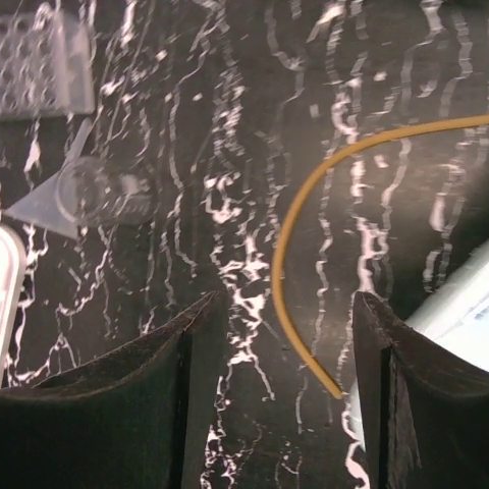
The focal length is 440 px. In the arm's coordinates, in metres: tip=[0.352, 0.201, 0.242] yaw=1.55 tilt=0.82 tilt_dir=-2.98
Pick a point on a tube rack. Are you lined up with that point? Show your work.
Tube rack: pixel (0, 63)
Where the gripper would land if it went straight down: (347, 250)
Error right in the picture ≈ -0.288 m
Error up in the picture ≈ 0.158 m
Picture right, in the arm's axes = (cos(yaw), sin(yaw)) = (cos(1.55), sin(1.55)) = (0.021, 1.000)
Picture up, in the arm's axes = (-sin(yaw), cos(yaw)) = (-1.000, 0.021)
Move = error right × picture right + error up × picture up = -0.288 × (0.021, 1.000) + 0.158 × (-1.000, 0.021) = (-0.164, -0.285) m
New position = tip + move = (0.352, 0.201) + (-0.164, -0.285) = (0.188, -0.084) m
Length of the move = √((-0.164)² + (-0.285)²) = 0.329 m
Lined up (within 0.02 m)? 0.329 ≥ 0.02, so no
